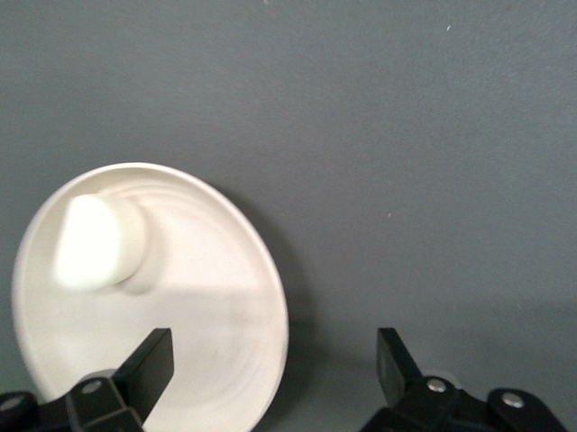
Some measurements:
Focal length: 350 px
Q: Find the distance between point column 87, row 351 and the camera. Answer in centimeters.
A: 25.6
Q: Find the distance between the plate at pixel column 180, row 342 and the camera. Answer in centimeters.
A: 24.6
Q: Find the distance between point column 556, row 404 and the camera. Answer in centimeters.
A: 19.9
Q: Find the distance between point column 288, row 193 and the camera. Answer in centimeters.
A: 22.2
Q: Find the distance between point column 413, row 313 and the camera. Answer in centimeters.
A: 21.2
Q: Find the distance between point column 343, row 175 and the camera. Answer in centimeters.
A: 21.4
